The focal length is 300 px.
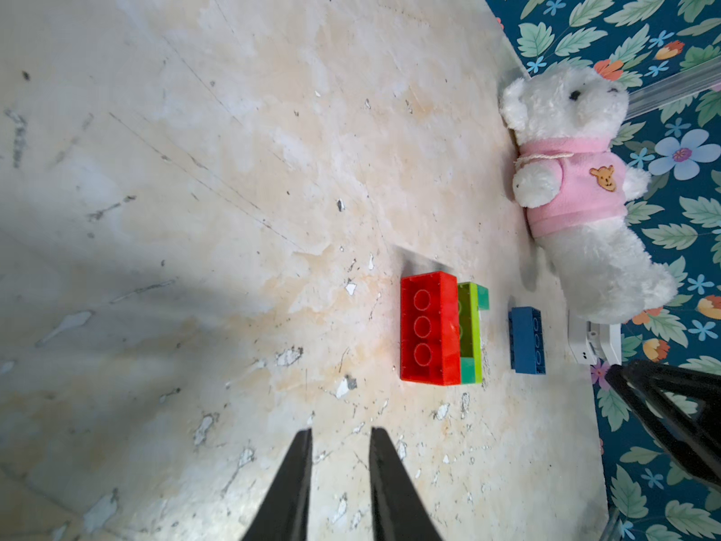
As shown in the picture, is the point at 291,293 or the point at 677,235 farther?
the point at 677,235

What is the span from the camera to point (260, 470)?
127mm

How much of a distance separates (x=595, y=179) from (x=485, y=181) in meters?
0.147

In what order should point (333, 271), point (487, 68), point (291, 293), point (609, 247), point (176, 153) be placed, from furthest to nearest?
point (487, 68)
point (609, 247)
point (333, 271)
point (291, 293)
point (176, 153)

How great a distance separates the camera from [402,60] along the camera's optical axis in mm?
256

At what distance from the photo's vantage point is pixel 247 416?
126 mm

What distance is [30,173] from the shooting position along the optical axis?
0.292 feet

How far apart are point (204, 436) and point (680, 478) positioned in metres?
0.789

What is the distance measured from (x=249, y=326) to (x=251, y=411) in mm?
34

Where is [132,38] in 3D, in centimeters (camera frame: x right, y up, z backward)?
(-9.0, 8.5, -11.4)

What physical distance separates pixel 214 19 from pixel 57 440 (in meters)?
0.170

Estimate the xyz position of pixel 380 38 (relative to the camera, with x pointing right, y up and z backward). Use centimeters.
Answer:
(1.5, 16.9, -23.8)

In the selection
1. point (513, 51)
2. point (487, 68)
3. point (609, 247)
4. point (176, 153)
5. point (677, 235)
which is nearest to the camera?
point (176, 153)

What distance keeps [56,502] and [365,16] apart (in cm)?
29.6

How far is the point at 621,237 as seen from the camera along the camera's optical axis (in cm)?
39.8

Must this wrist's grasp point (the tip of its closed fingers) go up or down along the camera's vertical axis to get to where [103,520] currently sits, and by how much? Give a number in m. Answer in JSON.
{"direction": "down", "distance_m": 0.023}

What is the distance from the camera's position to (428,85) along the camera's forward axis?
0.927 feet

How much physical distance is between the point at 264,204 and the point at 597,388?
76.9 cm

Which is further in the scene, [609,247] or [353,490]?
[609,247]

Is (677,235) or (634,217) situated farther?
(634,217)

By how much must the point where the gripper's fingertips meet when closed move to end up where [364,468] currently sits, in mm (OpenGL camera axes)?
(7, -52, -73)

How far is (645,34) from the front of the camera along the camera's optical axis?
0.526 meters

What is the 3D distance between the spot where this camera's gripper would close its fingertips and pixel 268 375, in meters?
0.055

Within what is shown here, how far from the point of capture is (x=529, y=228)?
0.437 meters

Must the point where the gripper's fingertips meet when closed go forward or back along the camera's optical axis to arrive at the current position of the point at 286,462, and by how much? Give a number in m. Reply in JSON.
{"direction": "back", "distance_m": 0.020}

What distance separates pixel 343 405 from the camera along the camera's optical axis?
0.535 feet

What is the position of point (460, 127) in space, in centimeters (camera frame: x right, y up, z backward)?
(10.2, 13.8, -31.9)
